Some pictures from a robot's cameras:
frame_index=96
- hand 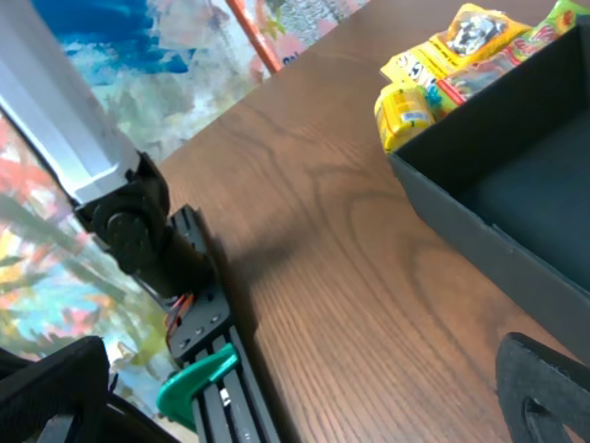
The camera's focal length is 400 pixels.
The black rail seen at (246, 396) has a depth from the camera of 30.7 cm.
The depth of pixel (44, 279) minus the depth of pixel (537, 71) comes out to 88.9 cm.
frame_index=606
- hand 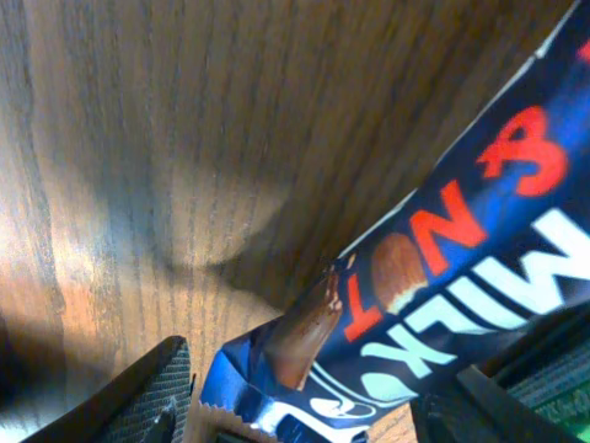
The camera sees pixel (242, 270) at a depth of 9.7 cm.
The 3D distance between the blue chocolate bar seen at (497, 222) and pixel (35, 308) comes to 15.2 cm.
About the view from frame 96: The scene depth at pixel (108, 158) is 32.8 cm.
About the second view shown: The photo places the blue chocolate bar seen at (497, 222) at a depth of 4.4 cm.
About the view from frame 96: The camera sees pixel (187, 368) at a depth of 33.3 cm.
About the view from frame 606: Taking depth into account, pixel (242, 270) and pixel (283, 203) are 2.5 cm apart.
